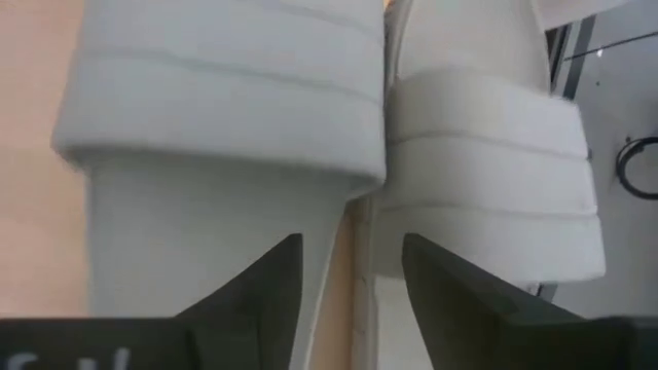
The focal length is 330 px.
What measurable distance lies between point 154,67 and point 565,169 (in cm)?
15.1

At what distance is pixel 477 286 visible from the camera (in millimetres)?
70

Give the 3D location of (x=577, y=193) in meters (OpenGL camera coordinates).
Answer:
(0.100, -0.003, -0.132)

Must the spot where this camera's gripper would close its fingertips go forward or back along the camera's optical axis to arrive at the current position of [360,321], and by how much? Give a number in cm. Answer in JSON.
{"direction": "forward", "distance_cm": 6.3}

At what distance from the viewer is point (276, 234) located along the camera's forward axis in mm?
143

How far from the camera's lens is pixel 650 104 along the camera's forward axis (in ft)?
5.349

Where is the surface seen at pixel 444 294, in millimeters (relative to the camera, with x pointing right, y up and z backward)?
(28, -25, -78)

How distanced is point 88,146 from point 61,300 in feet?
0.272

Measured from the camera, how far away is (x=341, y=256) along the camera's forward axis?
6.81 inches

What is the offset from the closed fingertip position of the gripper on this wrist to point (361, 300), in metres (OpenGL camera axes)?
(0.007, -0.040, -0.063)

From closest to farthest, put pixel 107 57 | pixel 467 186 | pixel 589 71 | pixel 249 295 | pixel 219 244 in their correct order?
1. pixel 249 295
2. pixel 107 57
3. pixel 467 186
4. pixel 219 244
5. pixel 589 71

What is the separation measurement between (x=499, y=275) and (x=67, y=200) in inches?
6.48

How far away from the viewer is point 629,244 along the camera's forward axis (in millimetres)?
1664

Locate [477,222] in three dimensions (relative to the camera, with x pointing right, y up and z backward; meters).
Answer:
(0.052, -0.012, -0.115)

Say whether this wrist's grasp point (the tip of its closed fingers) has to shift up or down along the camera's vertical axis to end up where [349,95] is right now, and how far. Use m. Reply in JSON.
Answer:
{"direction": "up", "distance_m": 0.050}

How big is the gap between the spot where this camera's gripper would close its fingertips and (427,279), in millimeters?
28

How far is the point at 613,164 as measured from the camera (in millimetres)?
1579

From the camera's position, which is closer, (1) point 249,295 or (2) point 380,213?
(1) point 249,295

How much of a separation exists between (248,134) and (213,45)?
2.9 centimetres

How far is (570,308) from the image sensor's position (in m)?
1.598

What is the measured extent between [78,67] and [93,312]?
9.5 cm

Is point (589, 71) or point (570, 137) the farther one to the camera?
point (589, 71)

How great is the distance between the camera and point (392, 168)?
0.130 m

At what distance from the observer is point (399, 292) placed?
16.8 cm

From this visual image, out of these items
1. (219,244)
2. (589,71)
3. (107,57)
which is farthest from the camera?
(589,71)

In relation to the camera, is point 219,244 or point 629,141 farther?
point 629,141

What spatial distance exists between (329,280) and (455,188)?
0.083 m
